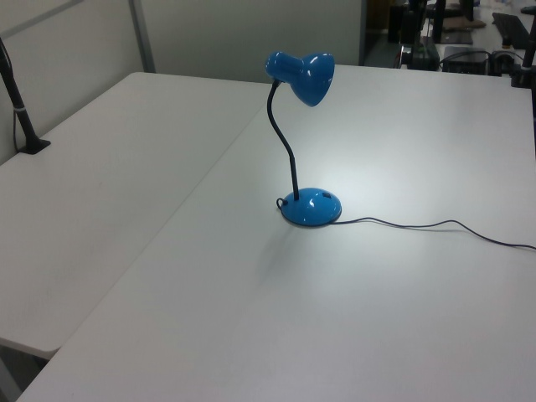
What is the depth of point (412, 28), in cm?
93.2
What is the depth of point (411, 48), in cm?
97.2
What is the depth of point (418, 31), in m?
0.96
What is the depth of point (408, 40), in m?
0.95
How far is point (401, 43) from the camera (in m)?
0.95
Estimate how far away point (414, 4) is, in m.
0.94
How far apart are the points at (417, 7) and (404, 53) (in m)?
0.08
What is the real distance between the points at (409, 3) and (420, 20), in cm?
4.0
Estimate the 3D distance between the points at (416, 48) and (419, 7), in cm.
12.5
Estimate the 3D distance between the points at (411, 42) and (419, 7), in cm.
6.7
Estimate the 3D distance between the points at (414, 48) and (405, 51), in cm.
10.1
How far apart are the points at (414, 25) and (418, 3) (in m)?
0.04
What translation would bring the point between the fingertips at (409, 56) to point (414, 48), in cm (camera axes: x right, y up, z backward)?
1.9, 2.4, -3.1
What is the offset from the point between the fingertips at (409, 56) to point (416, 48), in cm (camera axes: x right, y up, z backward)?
2.3, 2.5, -2.8
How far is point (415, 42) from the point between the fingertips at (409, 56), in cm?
4.6
